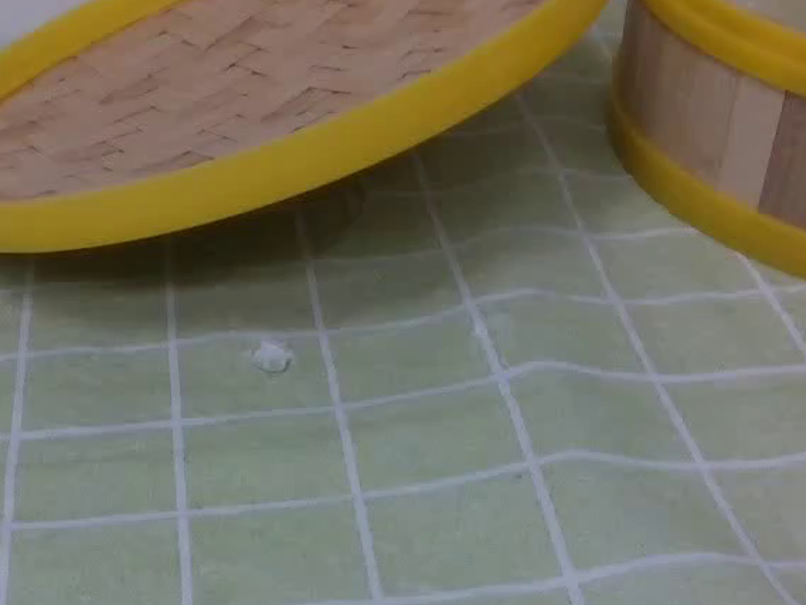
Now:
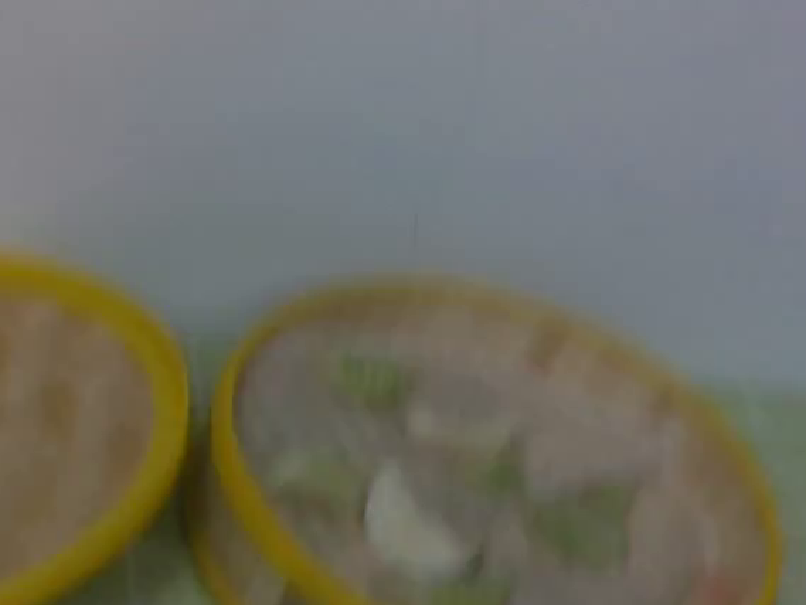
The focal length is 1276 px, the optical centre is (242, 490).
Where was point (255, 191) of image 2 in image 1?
out of view
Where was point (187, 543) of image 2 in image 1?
[625, 156]
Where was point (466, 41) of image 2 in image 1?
out of view
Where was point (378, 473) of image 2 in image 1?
out of view
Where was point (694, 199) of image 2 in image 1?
out of view
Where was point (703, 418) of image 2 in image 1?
out of view
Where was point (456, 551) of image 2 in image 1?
out of view
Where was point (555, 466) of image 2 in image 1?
out of view
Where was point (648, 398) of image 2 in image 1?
out of view
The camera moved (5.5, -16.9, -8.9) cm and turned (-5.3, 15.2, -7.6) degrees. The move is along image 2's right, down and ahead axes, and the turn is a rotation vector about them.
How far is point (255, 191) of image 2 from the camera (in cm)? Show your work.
In image 1: out of view, so can't triangulate
Depth: about 60.7 cm
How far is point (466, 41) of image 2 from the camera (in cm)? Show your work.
In image 1: out of view, so can't triangulate
Depth: about 55.6 cm
